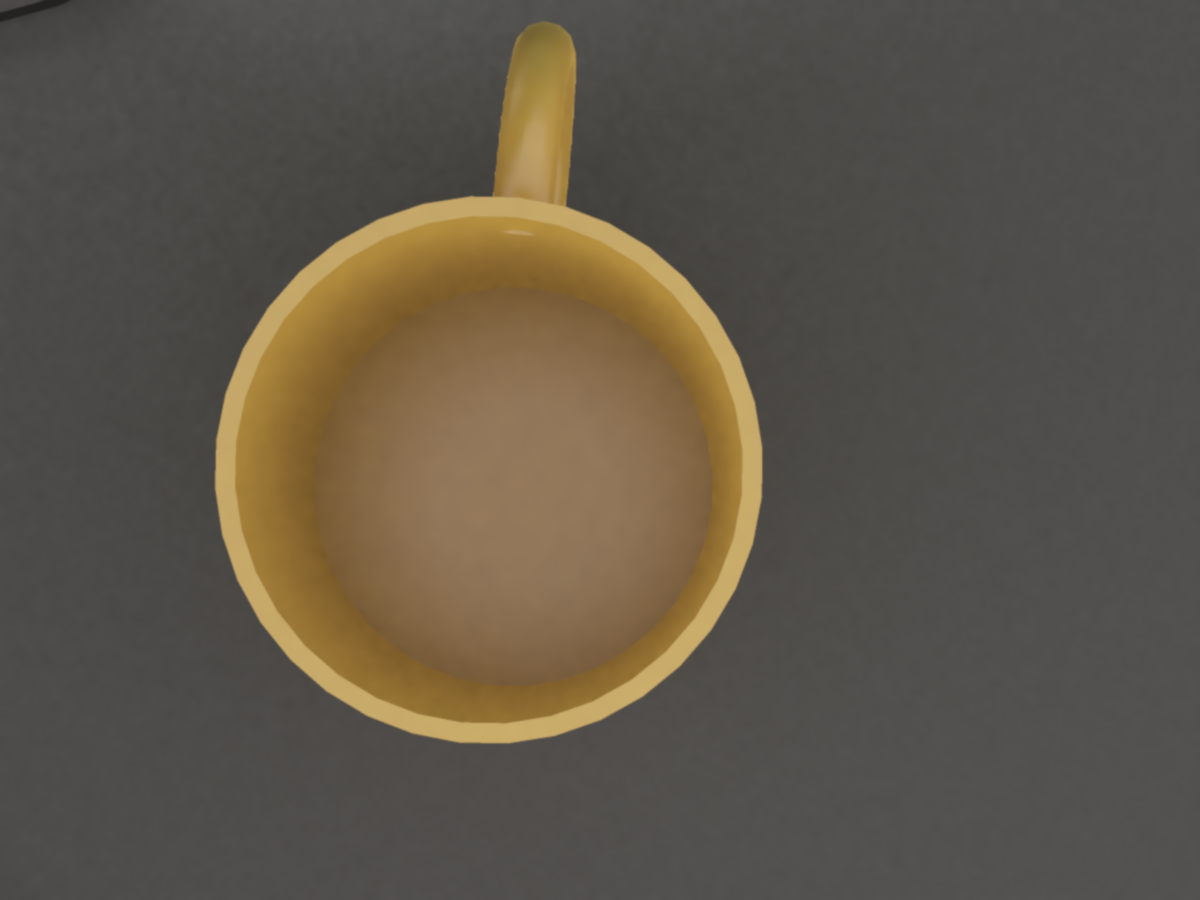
* **the mug at (491, 452)–the point at (57, 126) distance:** 0.11 metres
* **farther item, the point at (772, 518) vs the point at (551, 44):** The point at (772, 518)
* **distance from the point at (597, 510) to the point at (835, 554):** 0.05 metres
* **the mug at (491, 452) observed depth:** 0.44 metres
* **the point at (310, 287) camera range:** 0.34 metres
* **the point at (57, 126) z distance from camera:** 0.44 metres
